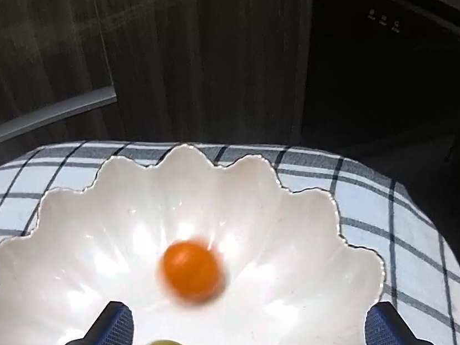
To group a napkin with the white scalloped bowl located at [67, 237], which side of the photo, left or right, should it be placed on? left
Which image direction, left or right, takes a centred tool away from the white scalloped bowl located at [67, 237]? right
